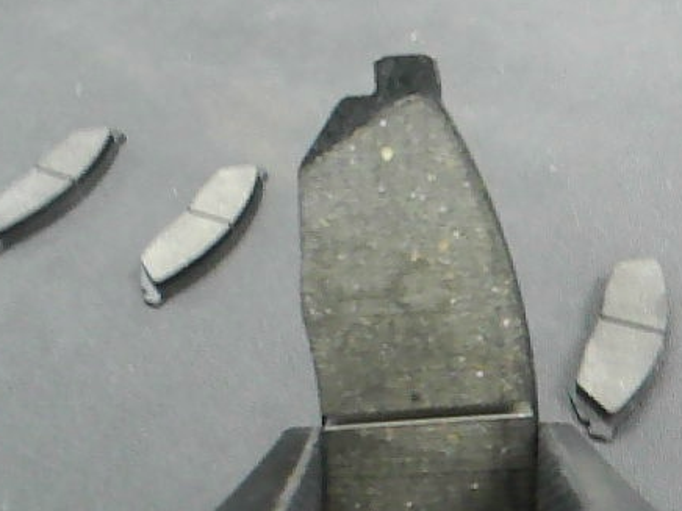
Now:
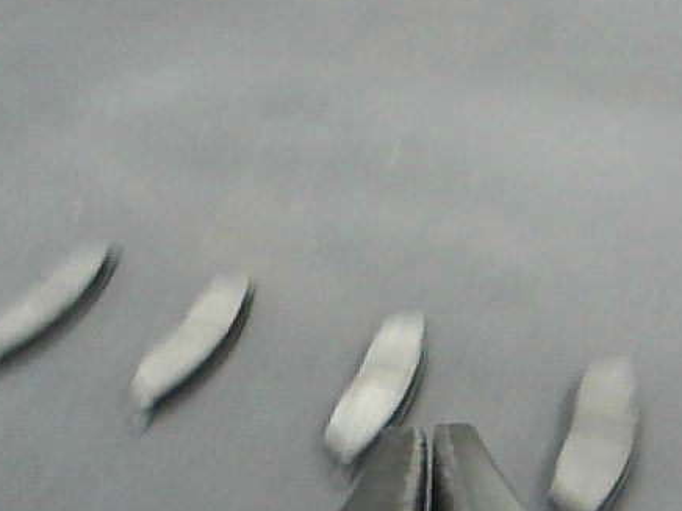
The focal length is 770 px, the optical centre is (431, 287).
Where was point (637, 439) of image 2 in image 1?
[667, 336]
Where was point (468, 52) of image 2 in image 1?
out of view
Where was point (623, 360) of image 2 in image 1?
[655, 255]
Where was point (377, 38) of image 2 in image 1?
out of view
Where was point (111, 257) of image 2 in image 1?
[116, 135]
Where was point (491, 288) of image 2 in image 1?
[517, 178]
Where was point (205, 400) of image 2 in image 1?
[216, 285]
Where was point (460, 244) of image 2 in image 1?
[485, 132]
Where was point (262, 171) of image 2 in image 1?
[274, 50]
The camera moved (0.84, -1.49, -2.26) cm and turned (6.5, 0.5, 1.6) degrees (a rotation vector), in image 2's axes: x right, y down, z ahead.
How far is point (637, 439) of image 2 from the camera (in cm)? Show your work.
Match in image 1: (667, 336)
Lens distortion: small
With the camera's turn undone = (667, 336) rotated by (-6.5, -0.5, -1.6) degrees = (665, 418)
Shift in x = 665 - 637 = 28 px
Pixels from centre = 665 - 431 = 234 px
Depth = (focal length * move right - pixels from centre * move ahead) / shift = (770 * 0.84 - 234 * (-2.26)) / 28 = (646.8 - (-528.84)) / 28 = 1175.64 / 28 = 42.0 cm
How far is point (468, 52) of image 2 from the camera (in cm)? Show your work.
Match in image 1: out of view, so can't triangulate
Depth ~ 77.7 cm
